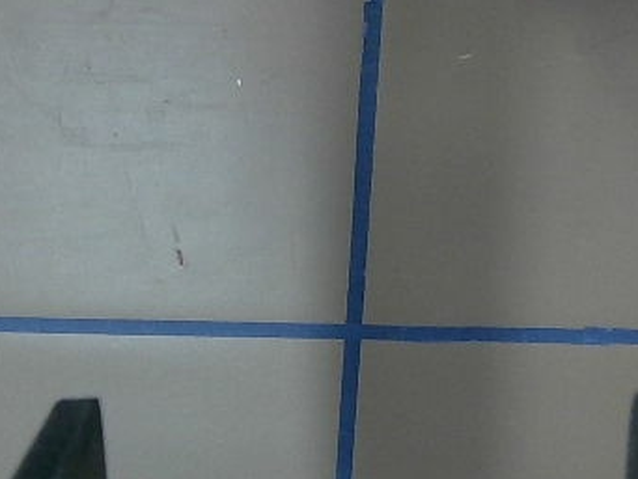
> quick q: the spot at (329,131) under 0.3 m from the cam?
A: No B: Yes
A
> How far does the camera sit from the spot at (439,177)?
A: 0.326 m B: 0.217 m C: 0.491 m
C
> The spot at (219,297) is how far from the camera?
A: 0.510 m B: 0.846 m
A
